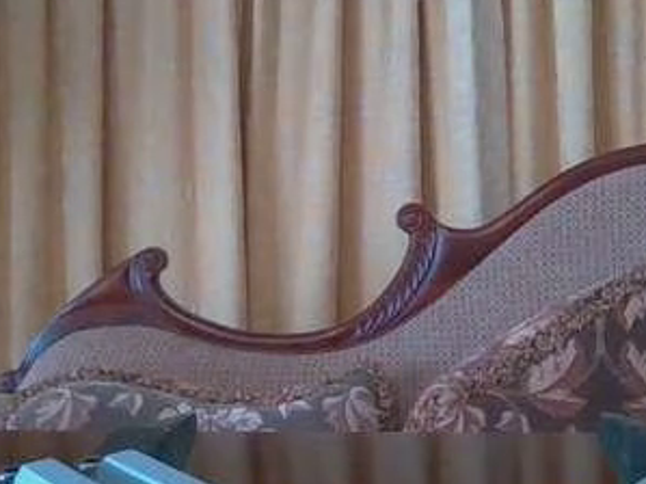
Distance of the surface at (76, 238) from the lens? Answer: 2.39 m.
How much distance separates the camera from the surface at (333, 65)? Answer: 2.26 m.
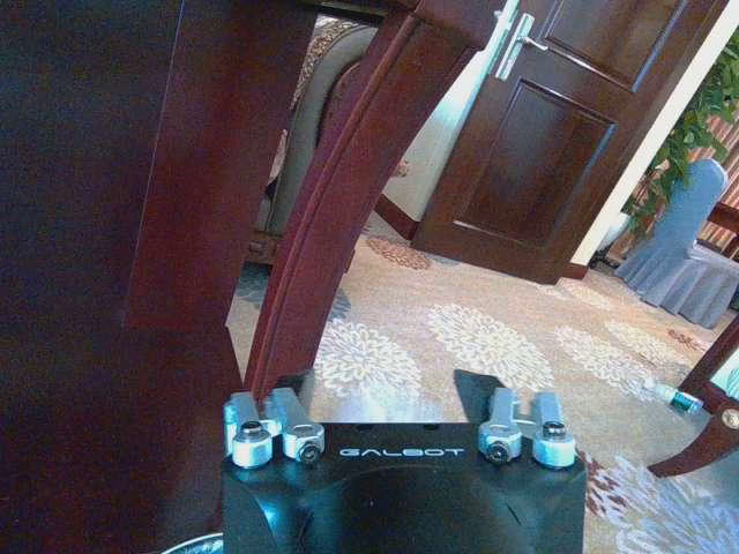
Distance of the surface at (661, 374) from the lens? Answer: 1.81 m.
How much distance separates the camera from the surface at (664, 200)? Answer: 2.86 m.
